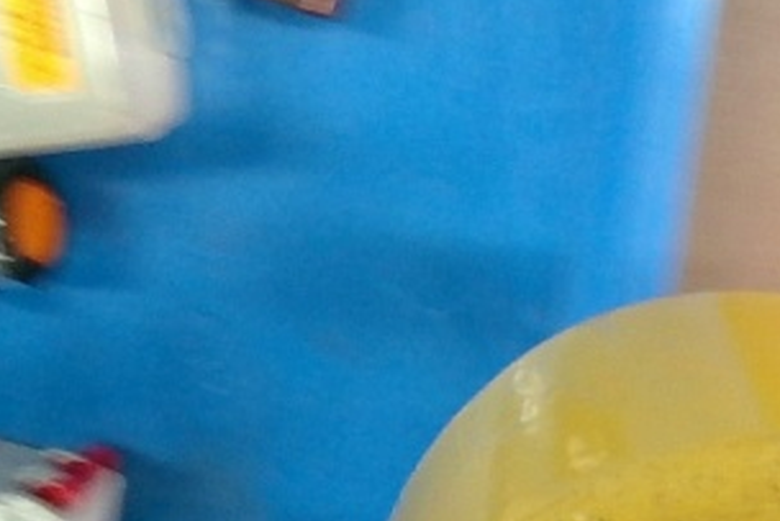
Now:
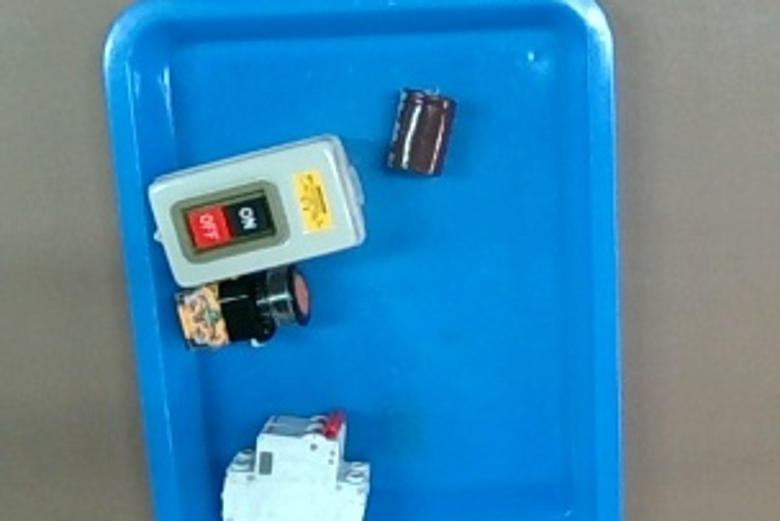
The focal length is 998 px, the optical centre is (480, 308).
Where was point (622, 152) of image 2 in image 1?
[717, 32]
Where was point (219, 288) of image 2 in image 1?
out of view
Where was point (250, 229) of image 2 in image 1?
out of view
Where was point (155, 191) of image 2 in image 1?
out of view
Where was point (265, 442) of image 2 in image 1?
out of view
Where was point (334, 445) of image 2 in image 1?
out of view
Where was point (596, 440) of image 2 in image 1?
out of view
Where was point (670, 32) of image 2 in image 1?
out of view
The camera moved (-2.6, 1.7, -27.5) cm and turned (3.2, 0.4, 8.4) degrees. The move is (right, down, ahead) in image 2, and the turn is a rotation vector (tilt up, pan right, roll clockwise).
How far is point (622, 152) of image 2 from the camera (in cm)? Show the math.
Same point in image 1: (717, 32)
Lens distortion: small
Corrected for the turn = (717, 32) rotated by (-3.2, -0.4, -8.4) degrees = (668, 61)
Parallax in y = 61 − 152 = -91 px
Pixels from centre = 61 − 308 = -247 px
Depth = (focal length × move down − pixels from centre × move ahead) / parallax = (998 × 1.7 − (-247) × (-27.5)) / (-91) = (1696.6 − 6792.5) / (-91) = -5095.9 / (-91) = 56.0 cm
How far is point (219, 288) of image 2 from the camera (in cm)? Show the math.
Same point in image 1: out of view, so can't triangulate
Depth by eye ≈ 53.4 cm
